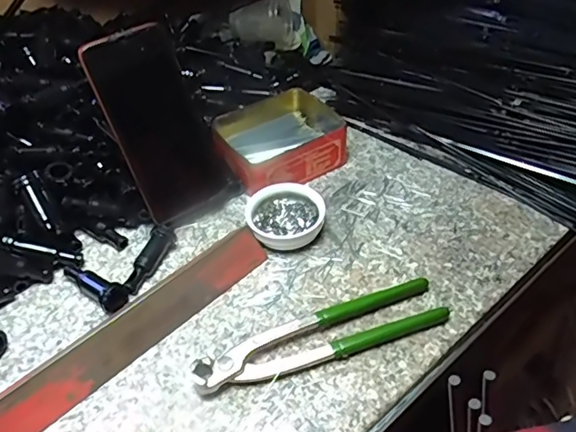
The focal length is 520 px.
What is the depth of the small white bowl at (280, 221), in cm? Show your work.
Edge pixels: (244, 215), (325, 215)
True span: about 7.6 cm
Span in pixels = 325 - 244 = 81 px
Distance = focal length * true span / span in pixels = 520 * 7.6 / 81 = 48.8 cm
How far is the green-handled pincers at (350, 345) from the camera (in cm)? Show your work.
Edge pixels: (197, 392), (448, 308)
True span: about 20.2 cm
Span in pixels = sqrt((448 - 197)^2 + (392 - 308)^2) = 265 px
Distance = focal length * true span / span in pixels = 520 * 20.2 / 265 = 39.6 cm
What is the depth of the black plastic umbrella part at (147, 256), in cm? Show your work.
Edge pixels: (170, 226), (126, 289)
True span: about 6.7 cm
Span in pixels = sqrt((170 - 126)^2 + (289 - 226)^2) = 77 px
Distance = focal length * true span / span in pixels = 520 * 6.7 / 77 = 45.2 cm
